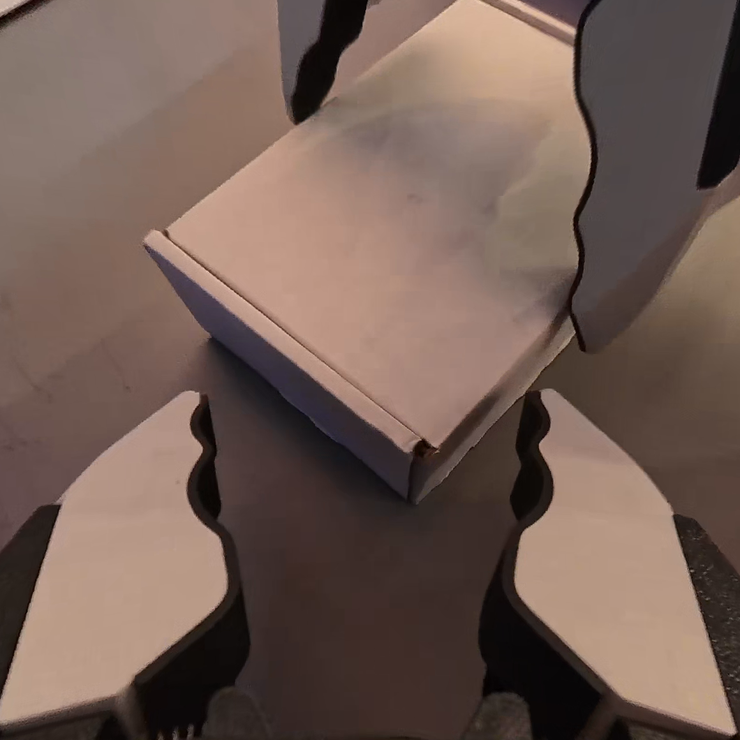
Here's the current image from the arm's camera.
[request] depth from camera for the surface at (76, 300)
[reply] 21.4 cm.
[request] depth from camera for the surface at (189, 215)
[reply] 16.2 cm.
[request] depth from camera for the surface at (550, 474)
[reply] 9.4 cm.
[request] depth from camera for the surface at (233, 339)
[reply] 17.2 cm.
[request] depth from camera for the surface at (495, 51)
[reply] 18.9 cm.
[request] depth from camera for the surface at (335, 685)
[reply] 14.6 cm.
